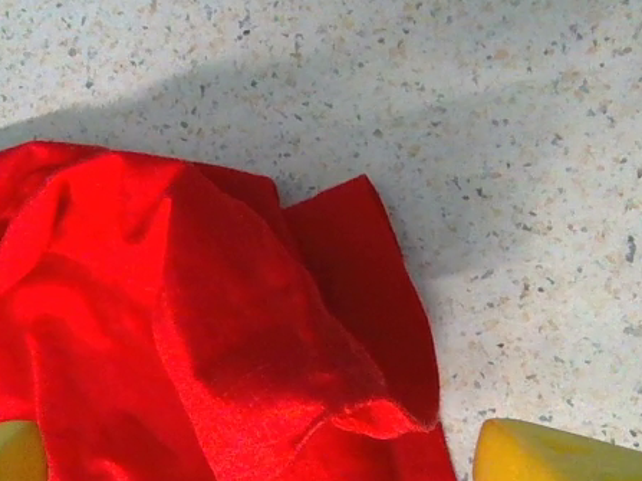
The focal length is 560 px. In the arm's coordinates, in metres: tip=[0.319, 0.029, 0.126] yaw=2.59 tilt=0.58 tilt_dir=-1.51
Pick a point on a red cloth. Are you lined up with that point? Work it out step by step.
Red cloth: pixel (214, 351)
Where the gripper would land: (299, 411)
Gap right in the image ≈ -0.025 m
Gap up in the image ≈ 0.008 m
Image right, in the arm's axes = (cos(yaw), sin(yaw)) = (cos(2.59), sin(2.59)) = (-0.852, 0.524)
Image up, in the arm's axes = (-sin(yaw), cos(yaw)) = (-0.524, -0.852)
Move = gap right × image right + gap up × image up = -0.025 × (-0.852, 0.524) + 0.008 × (-0.524, -0.852) = (0.017, -0.020) m
Target = tip + move = (0.319, 0.029) + (0.017, -0.020) = (0.336, 0.009) m
Length of the move = √(0.017² + (-0.020)²) = 0.026 m
Lined up (within 0.02 m)? 0.026 ≥ 0.02, so no
